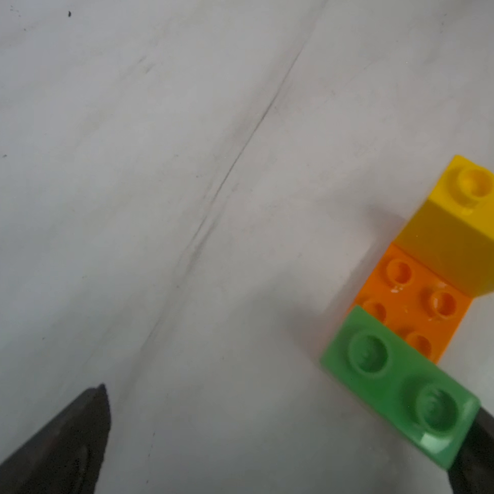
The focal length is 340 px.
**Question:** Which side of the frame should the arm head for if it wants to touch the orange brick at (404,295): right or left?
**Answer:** right

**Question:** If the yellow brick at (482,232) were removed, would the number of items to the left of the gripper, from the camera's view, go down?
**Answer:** no

